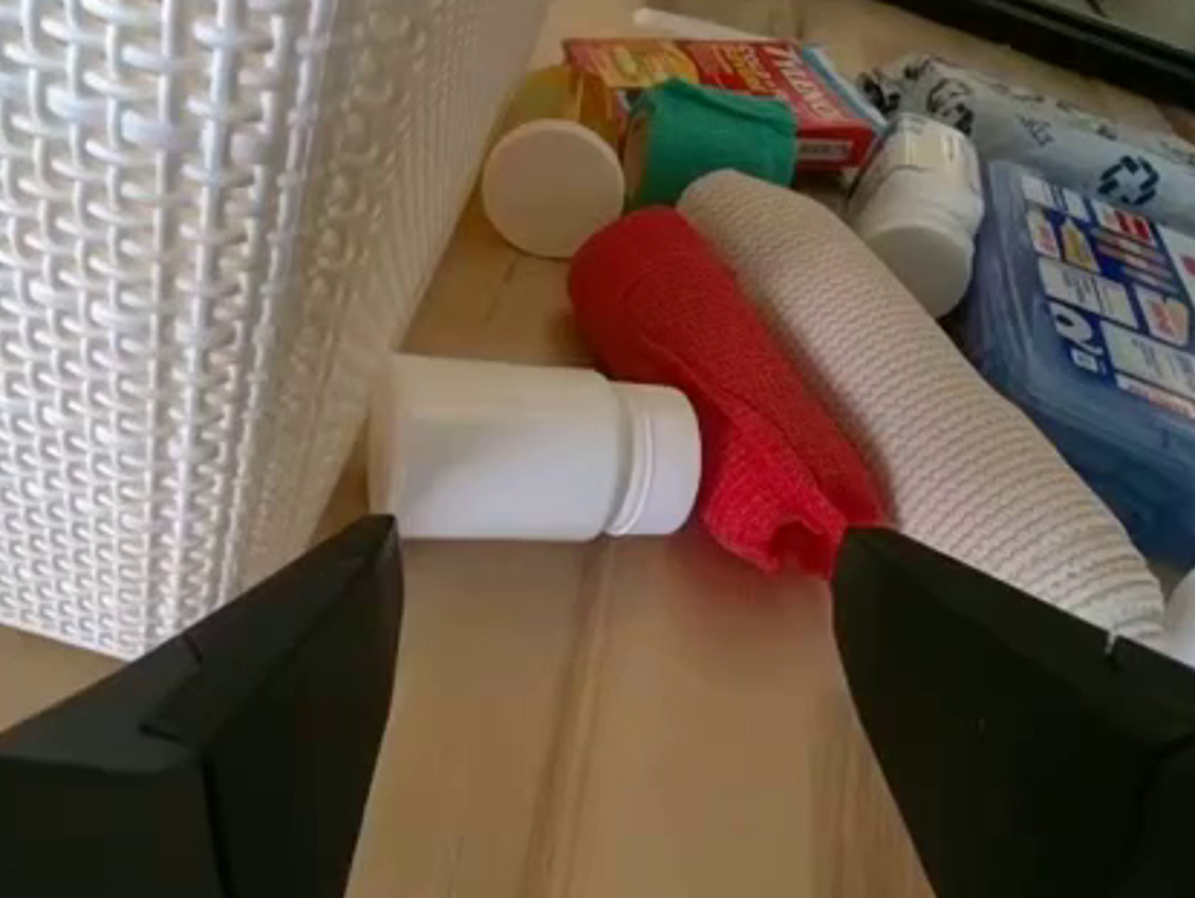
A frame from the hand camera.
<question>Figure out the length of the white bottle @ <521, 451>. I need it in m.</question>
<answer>About 0.07 meters.</answer>
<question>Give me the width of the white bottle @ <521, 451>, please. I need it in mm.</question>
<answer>The white bottle @ <521, 451>: about 38 millimeters.</answer>
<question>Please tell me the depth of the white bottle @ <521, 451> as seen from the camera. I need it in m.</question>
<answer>It's roughly 0.20 meters from the lens.</answer>
